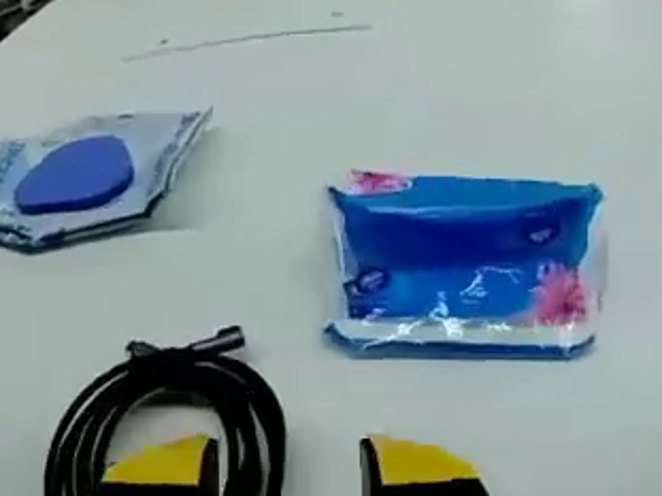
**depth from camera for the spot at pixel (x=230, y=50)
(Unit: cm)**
Somewhere near 41.1 cm.

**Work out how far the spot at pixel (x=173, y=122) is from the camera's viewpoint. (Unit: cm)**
I'd estimate 31.2 cm.

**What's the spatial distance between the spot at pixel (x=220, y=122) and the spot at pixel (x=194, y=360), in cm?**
That's roughly 20.4 cm.

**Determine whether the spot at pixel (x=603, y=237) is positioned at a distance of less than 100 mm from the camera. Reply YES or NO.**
NO

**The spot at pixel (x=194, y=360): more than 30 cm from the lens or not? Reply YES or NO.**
NO

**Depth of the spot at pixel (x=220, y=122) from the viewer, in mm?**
It's 326 mm away.

